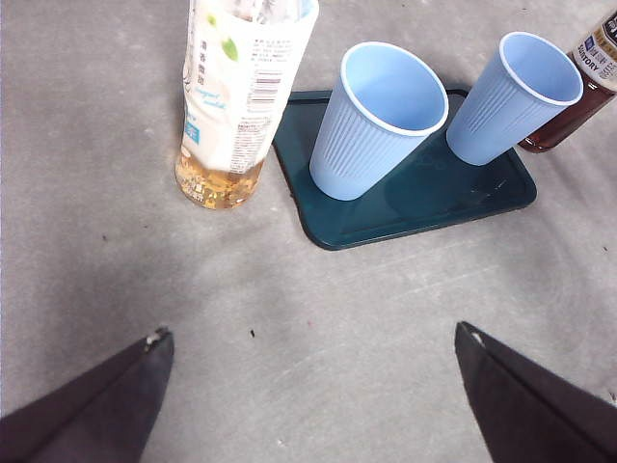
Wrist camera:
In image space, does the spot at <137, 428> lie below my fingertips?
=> yes
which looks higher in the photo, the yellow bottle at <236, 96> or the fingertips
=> the yellow bottle at <236, 96>
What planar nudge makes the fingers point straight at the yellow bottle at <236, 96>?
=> 46 millimetres left and 56 millimetres up
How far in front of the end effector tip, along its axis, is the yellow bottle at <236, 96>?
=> 153 millimetres
